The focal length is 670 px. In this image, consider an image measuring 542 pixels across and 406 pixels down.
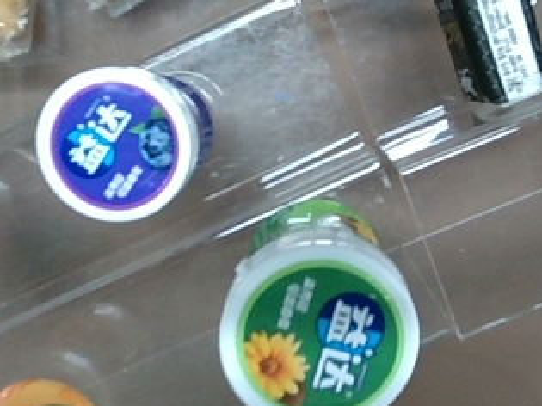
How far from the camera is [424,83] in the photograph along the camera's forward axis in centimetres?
39.1

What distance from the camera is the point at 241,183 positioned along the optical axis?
40.6 centimetres

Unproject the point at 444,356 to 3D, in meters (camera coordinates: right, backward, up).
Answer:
(0.112, -0.421, -0.099)

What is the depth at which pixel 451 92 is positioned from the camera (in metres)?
0.39

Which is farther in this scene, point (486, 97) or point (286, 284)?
point (486, 97)

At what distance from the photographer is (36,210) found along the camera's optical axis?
0.42 metres

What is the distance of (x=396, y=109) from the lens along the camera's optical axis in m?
0.39

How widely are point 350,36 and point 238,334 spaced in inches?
10.01

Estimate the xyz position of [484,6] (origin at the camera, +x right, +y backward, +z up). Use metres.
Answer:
(0.082, -0.250, 0.076)

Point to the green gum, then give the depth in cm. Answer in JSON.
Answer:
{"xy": [320, 339], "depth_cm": 17.9}

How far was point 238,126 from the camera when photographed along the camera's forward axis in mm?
401

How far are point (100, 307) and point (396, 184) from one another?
0.13 metres

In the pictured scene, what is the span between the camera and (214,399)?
0.28 m

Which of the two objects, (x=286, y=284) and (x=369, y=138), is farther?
(x=369, y=138)

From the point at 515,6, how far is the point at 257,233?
0.437 ft

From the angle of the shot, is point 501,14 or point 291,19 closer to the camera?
point 501,14

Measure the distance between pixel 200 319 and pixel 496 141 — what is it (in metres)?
0.14

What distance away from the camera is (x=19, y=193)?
415mm
